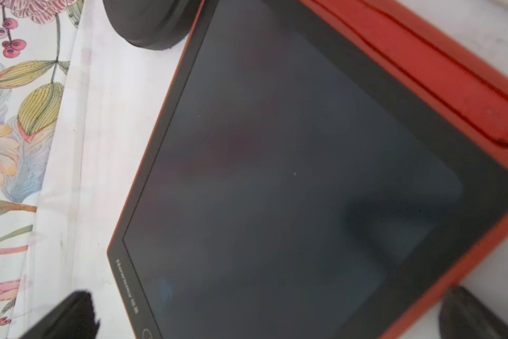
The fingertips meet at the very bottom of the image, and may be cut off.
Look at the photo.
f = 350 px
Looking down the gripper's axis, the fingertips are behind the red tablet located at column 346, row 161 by 0.034 m.
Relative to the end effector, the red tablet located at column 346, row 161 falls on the right.
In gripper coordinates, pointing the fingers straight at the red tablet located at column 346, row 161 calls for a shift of 0.025 m to the right and 0.025 m up.
